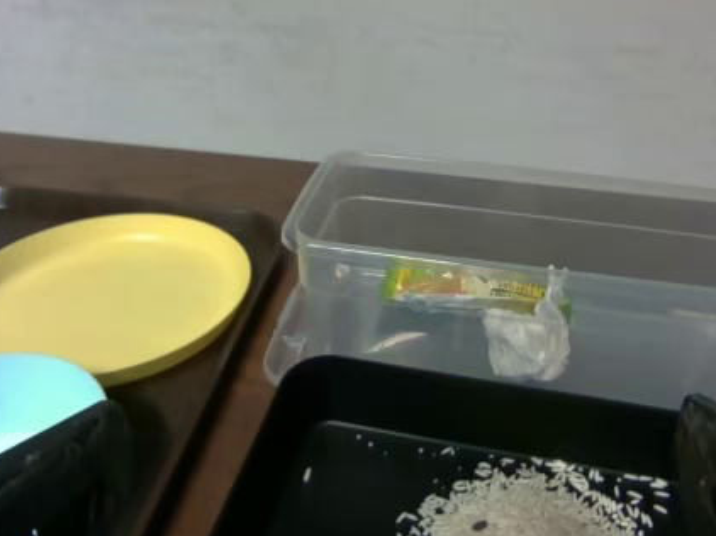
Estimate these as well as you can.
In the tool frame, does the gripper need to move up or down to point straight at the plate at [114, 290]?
Down.
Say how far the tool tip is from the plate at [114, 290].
Approx. 34.7 centimetres.
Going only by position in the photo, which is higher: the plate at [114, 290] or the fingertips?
The plate at [114, 290].
